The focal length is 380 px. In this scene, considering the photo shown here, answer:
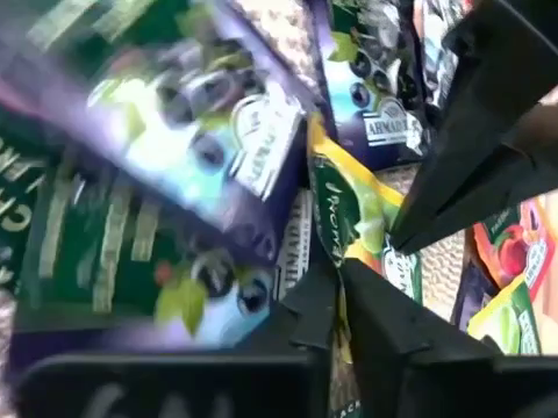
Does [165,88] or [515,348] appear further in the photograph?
[515,348]

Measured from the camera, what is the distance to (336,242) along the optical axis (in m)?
0.11

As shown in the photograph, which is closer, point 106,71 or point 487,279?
point 106,71

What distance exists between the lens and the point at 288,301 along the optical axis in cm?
7.6

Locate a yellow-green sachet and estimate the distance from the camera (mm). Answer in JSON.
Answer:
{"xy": [342, 215], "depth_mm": 115}

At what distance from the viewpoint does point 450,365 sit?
0.04 metres

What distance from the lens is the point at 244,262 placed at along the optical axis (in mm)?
95

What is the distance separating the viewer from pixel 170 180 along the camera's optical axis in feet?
0.29

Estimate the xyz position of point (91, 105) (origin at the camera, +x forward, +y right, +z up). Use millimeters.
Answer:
(83, -39, 22)

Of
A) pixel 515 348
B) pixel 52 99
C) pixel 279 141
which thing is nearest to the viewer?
pixel 52 99

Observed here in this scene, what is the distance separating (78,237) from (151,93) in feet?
0.12

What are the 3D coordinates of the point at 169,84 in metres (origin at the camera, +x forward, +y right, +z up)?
(0.092, -0.026, 0.030)

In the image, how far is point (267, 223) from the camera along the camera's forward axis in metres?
0.10

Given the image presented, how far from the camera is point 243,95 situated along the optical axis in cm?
10.1

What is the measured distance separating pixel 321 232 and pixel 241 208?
2.6 centimetres

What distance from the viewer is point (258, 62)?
0.11 metres

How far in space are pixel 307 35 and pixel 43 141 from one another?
0.283ft

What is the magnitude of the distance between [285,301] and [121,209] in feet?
0.13
